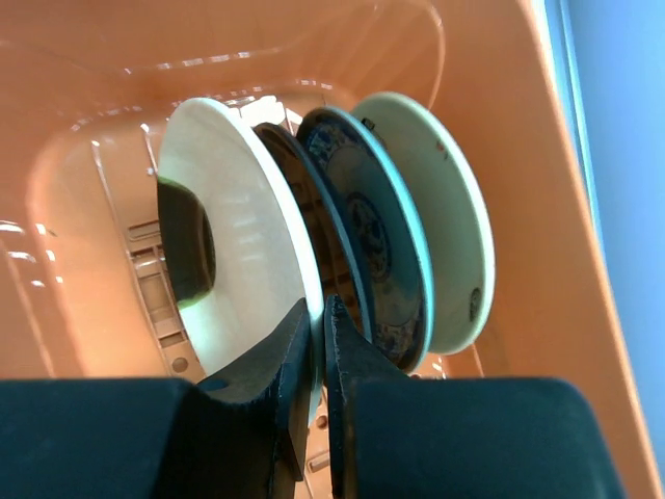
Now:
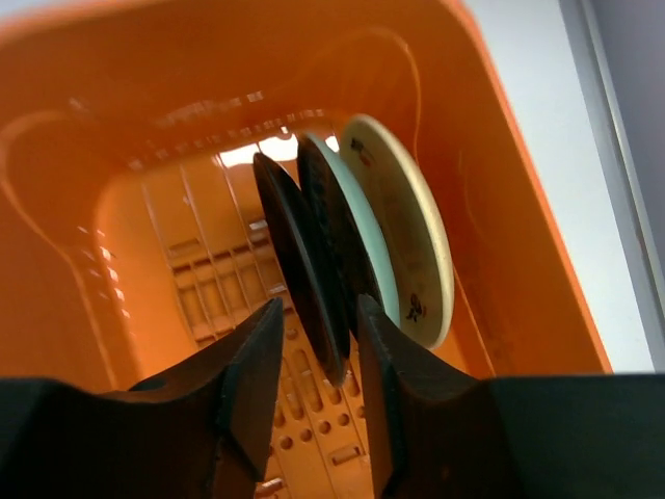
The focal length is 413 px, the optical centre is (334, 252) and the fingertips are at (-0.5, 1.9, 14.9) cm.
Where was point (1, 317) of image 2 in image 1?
out of view
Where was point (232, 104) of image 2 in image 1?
[215, 62]
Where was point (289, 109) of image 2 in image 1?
[278, 75]
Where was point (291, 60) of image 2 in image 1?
[300, 17]
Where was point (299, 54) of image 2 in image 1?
[312, 10]
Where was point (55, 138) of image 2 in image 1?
out of view
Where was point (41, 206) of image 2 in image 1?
out of view
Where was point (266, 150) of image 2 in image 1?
[246, 119]
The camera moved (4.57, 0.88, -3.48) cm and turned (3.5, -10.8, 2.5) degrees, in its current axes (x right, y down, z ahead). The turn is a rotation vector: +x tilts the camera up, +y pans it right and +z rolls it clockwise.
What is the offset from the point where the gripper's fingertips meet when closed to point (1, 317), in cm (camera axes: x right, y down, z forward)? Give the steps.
Match in image 1: out of view, so can't triangulate
Depth by eye ≈ 18.8 cm
Right of the camera ≈ -15.4 cm
Down from the camera ≈ 3.0 cm
From the fingertips = (right, down, depth) − fingertips = (-15.4, 3.0, 18.8) − (-0.5, 1.9, 14.9) = (-14.9, 1.1, 3.9) cm
Between the fingers? no
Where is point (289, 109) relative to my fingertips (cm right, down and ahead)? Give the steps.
Match in image 1: (278, 75)
Lens distortion: small
Corrected for the turn = (278, 75) rotated by (-3.5, 10.8, -2.5) degrees = (350, 106)
Parallax in x = 350 − 289 = 61 px
Pixels from centre = 350 − 334 = 16 px
Depth = (focal length × move right − pixels from centre × move ahead) ÷ parallax = (413 × 4.57 − 16 × (-3.48)) ÷ 61 = (1887.41 − (-55.68)) ÷ 61 = 1943.09 ÷ 61 = 31.9 cm
Right of the camera = (x − centre x) × depth ÷ focal length = (289 − 334) × 31.9 ÷ 413 = -3.5 cm
Down from the camera = (y − centre y) × depth ÷ focal length = (109 − 252) × 31.9 ÷ 413 = -11.0 cm
From the fingertips = (right, down, depth) − fingertips = (-3.5, -11.0, 31.9) − (-0.5, 1.9, 14.9) = (-3.0, -12.9, 17.0) cm
Between the fingers? no
